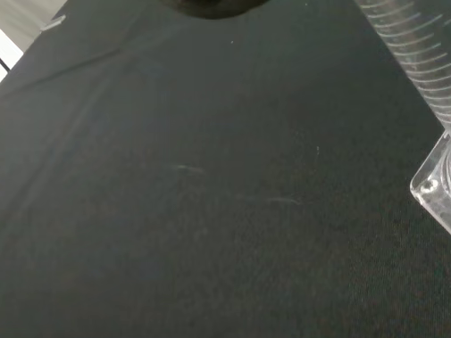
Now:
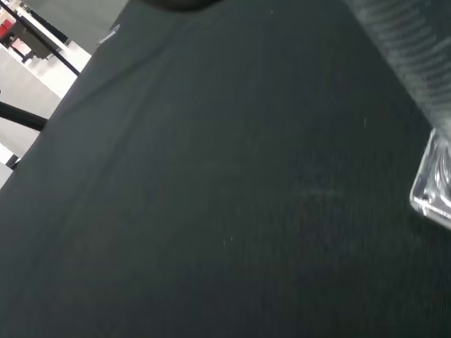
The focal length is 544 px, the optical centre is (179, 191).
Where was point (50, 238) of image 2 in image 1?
[9, 215]
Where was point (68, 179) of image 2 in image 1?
[22, 161]
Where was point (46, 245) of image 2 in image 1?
[6, 222]
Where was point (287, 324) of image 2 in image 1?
[257, 297]
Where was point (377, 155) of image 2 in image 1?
[327, 176]
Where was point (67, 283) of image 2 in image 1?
[36, 257]
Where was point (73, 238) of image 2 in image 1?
[37, 217]
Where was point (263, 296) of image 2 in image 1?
[236, 276]
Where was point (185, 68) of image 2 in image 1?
[146, 74]
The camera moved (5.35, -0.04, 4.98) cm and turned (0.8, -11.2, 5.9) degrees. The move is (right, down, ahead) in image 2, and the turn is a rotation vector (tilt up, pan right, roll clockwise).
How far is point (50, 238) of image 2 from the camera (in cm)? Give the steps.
Match in image 1: (9, 215)
Lens distortion: small
Corrected for the turn = (9, 215) rotated by (-0.8, 11.2, -5.9) degrees = (124, 233)
Parallax in x = 124 - 50 = 74 px
Pixels from centre = 124 - 179 = -55 px
Depth = (focal length · move right - pixels from centre · move ahead) / parallax = (544 · 5.35 - (-55) · 4.98) / 74 = (2910.4 - (-273.9)) / 74 = 3184.3 / 74 = 43.0 cm
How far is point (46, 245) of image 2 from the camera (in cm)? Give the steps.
Match in image 1: (6, 222)
Lens distortion: small
Corrected for the turn = (6, 222) rotated by (-0.8, 11.2, -5.9) degrees = (122, 240)
Parallax in x = 122 - 46 = 76 px
Pixels from centre = 122 - 179 = -57 px
Depth = (focal length · move right - pixels from centre · move ahead) / parallax = (544 · 5.35 - (-57) · 4.98) / 76 = (2910.4 - (-283.86)) / 76 = 3194.26 / 76 = 42.0 cm
